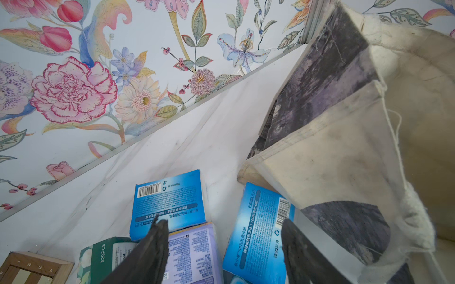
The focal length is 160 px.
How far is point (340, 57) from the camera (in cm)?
13.6
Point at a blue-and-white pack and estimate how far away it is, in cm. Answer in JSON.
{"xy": [171, 197], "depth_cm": 29.4}
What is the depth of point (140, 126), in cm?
47.8
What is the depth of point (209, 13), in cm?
40.3
